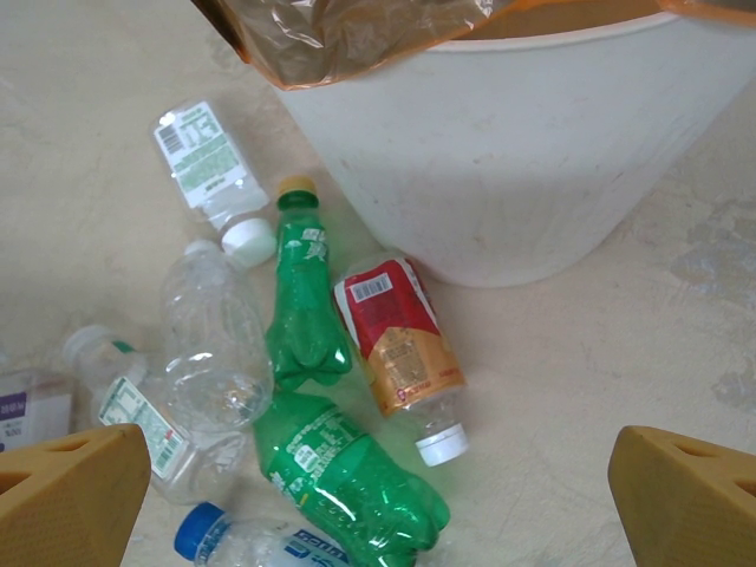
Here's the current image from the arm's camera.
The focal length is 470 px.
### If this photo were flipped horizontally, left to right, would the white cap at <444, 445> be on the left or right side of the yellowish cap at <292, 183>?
left

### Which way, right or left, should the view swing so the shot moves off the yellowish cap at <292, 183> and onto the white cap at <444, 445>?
right

